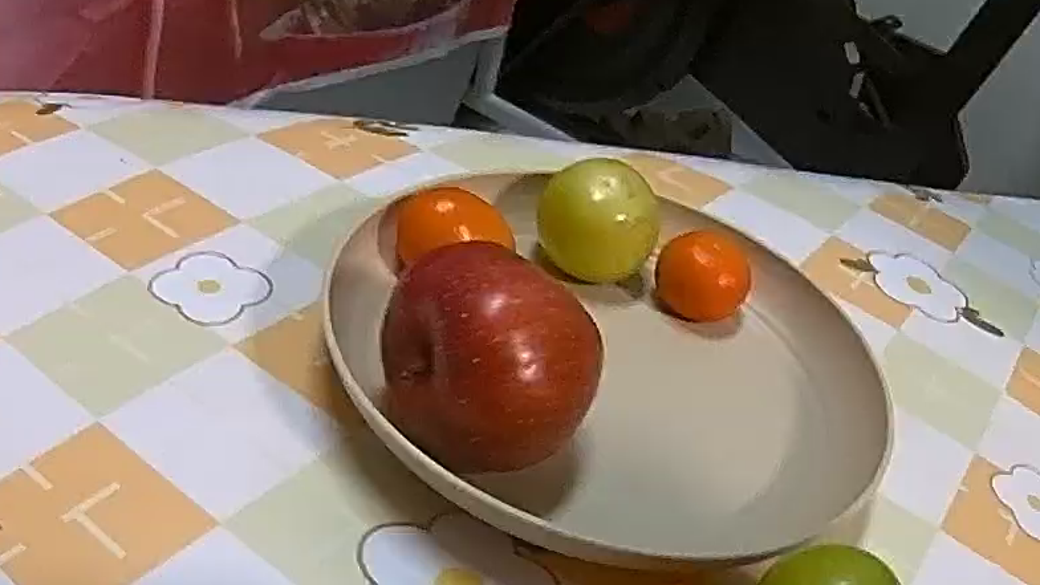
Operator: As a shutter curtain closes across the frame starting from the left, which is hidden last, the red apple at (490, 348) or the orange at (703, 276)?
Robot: the orange
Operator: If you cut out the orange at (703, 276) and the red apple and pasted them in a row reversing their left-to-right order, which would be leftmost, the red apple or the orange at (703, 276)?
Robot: the orange
